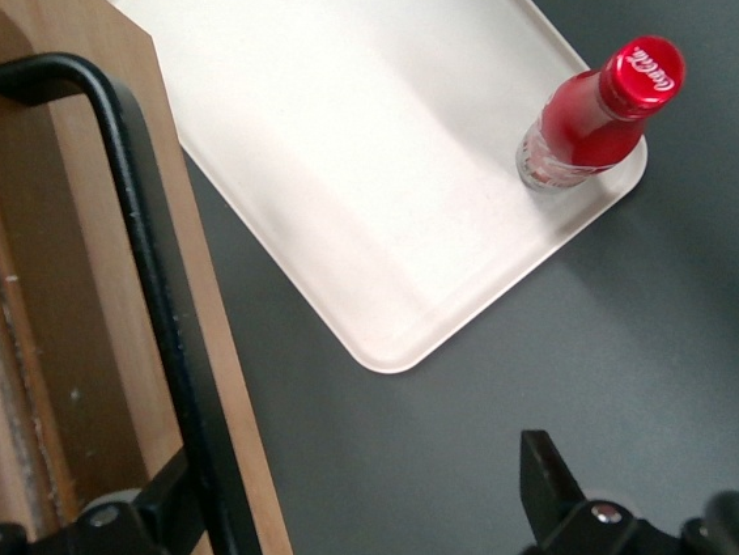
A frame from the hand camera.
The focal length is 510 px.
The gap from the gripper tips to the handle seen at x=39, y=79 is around 131 mm.
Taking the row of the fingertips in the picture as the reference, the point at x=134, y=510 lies below it.
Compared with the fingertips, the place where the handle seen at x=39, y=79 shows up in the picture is higher.
